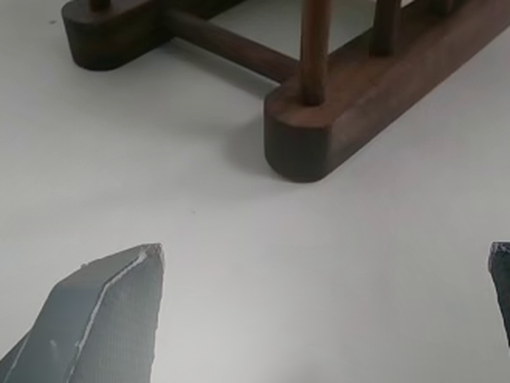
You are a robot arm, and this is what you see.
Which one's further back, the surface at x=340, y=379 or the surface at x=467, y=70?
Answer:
surface at x=467, y=70
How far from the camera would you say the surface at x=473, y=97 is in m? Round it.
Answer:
0.22
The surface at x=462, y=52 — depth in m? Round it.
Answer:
0.23
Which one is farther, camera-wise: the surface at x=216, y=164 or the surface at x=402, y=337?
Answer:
surface at x=216, y=164
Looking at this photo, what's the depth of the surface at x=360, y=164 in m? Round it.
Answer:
0.19
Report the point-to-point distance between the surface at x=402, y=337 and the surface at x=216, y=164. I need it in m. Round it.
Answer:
0.08
